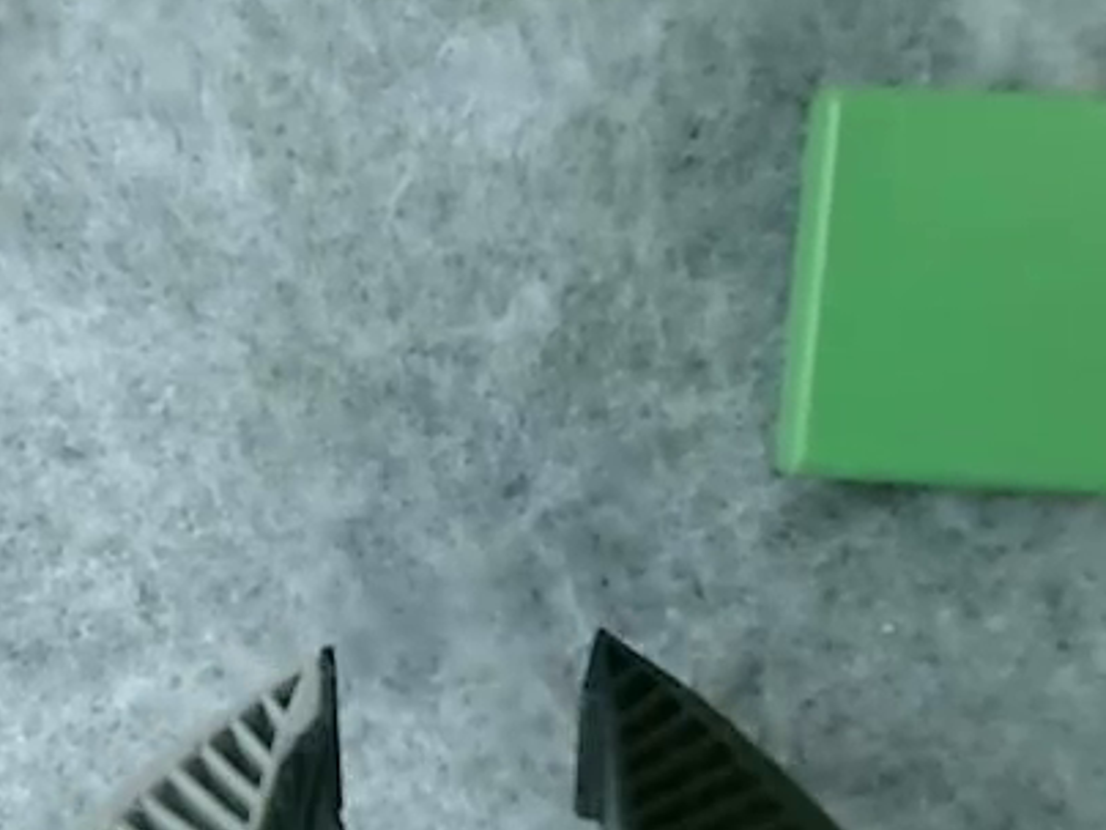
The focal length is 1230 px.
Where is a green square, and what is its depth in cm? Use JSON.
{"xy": [1000, 247], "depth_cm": 11.2}
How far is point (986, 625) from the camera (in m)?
0.127
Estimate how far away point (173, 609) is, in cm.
13.8
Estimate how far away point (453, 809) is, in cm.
13.8
